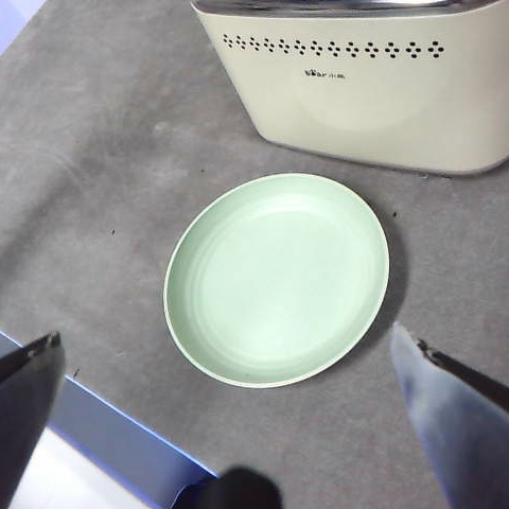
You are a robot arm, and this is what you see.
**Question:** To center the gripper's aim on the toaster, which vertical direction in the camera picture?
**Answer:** up

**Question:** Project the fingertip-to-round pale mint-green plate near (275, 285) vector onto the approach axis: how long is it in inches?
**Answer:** 10.3

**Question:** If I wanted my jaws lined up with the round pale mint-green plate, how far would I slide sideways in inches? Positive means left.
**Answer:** -1.5

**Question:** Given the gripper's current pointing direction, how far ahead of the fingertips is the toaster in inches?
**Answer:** 8.6

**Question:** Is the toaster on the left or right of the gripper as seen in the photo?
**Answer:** right

